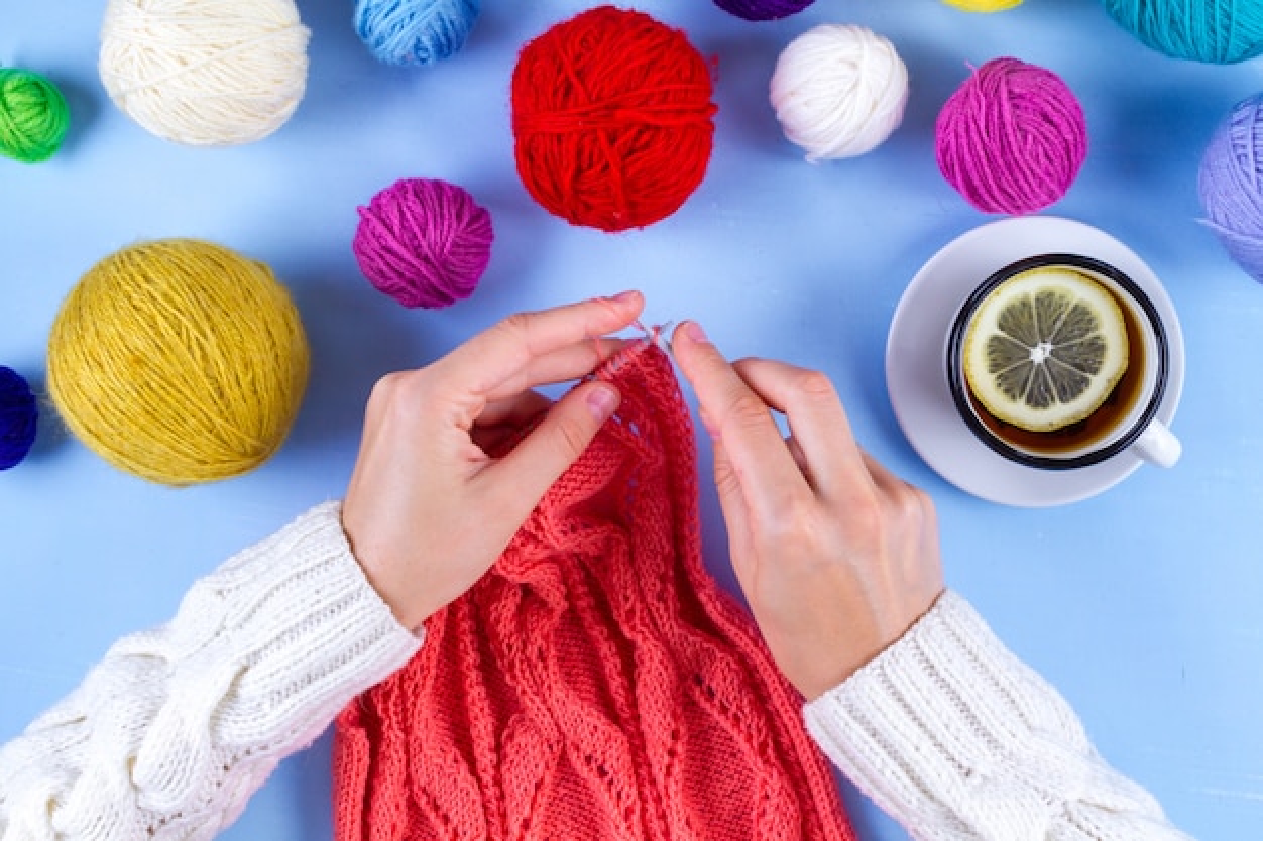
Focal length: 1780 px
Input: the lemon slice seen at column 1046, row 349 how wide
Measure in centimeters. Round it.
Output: 7 centimeters
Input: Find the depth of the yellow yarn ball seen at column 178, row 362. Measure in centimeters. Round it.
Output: 72 centimeters
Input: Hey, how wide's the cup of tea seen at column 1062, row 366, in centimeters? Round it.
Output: 9 centimeters
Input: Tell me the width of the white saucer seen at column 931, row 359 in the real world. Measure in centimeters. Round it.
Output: 13 centimeters
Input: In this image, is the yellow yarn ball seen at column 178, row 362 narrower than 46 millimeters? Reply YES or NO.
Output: NO
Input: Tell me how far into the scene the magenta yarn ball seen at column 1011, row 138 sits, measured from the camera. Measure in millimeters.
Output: 739 millimeters
